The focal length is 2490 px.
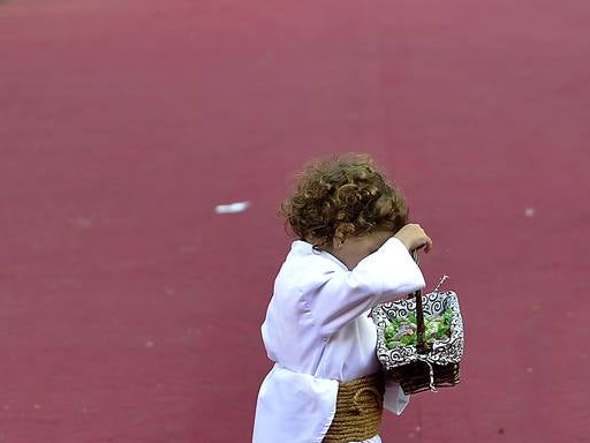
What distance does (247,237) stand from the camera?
10.5m

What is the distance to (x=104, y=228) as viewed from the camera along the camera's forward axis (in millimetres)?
10727

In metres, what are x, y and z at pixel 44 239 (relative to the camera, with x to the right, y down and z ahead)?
(-1.06, 0.08, 10.53)

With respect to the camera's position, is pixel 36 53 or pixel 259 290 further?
pixel 36 53

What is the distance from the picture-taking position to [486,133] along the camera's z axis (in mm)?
12767

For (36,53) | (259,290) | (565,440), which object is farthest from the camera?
(36,53)

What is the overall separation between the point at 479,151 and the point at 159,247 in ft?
7.97

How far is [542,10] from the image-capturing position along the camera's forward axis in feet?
58.8

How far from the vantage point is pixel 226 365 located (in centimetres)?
859

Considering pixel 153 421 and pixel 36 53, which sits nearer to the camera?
pixel 153 421

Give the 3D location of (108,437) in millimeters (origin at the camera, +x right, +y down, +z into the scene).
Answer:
(-580, 674, 7768)

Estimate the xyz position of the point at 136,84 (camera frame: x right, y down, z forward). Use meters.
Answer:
(-0.93, -0.80, 14.69)

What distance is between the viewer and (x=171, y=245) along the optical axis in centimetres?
1042

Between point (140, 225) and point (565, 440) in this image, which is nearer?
point (565, 440)

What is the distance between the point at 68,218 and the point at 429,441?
11.9 ft

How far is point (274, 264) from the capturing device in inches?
396

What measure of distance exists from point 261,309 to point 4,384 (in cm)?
134

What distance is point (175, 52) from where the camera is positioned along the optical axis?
52.8 ft

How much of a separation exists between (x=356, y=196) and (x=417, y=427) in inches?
87.1

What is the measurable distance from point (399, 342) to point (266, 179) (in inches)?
235

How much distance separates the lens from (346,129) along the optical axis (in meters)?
13.0

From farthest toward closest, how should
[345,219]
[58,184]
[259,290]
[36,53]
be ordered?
[36,53] > [58,184] > [259,290] > [345,219]

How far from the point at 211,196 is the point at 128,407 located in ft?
11.1
